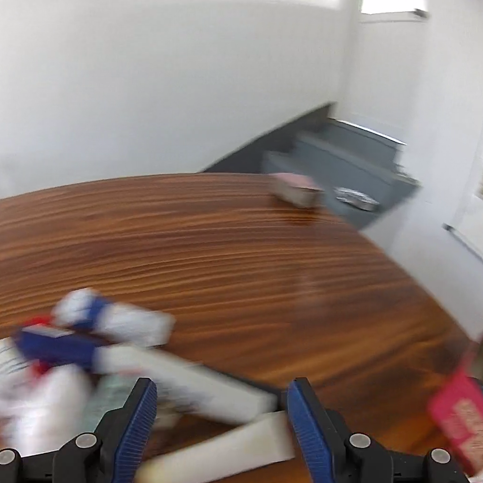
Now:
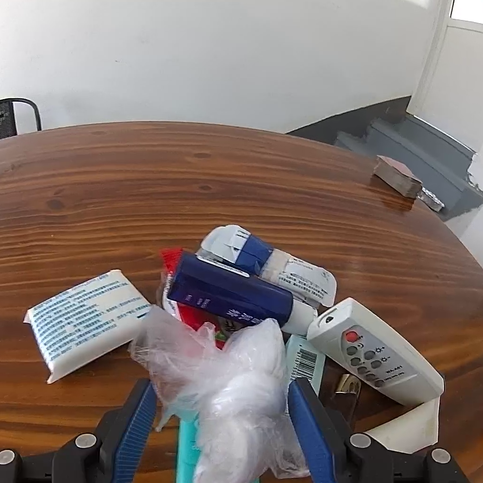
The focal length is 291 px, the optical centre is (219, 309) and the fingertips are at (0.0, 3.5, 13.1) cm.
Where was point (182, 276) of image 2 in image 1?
[23, 343]
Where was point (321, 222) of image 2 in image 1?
[194, 260]
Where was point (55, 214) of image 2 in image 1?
out of view
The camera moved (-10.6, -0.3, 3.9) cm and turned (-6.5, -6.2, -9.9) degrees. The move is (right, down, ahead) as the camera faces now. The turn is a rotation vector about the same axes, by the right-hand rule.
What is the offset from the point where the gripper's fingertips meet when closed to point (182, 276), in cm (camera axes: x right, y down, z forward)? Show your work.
Same point in image 1: (23, 343)
Lens distortion: too large to triangulate
Estimated depth: about 14.5 cm
Right of the camera = (x - centre x) * depth / focal length = (182 - 219) * 14.5 / 291 = -1.8 cm
Down from the camera = (y - centre y) * depth / focal length = (276 - 309) * 14.5 / 291 = -1.6 cm
From the fingertips = (right, down, depth) - fingertips = (-1.8, -1.6, 14.5) - (0.0, 3.5, 13.1) = (-1.8, -5.1, 1.4) cm
Would the fingertips close on that exact spot? no
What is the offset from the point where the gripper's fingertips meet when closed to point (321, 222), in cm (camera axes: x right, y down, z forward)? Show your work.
Same point in image 1: (194, 260)
Lens distortion: too large to triangulate
Estimated depth: about 30.9 cm
Right of the camera: about 11.7 cm
Down from the camera: about -10.0 cm
From the fingertips = (right, down, depth) - fingertips = (11.7, -10.0, 30.9) - (0.0, 3.5, 13.1) = (11.7, -13.5, 17.8) cm
Would the fingertips close on that exact spot? no
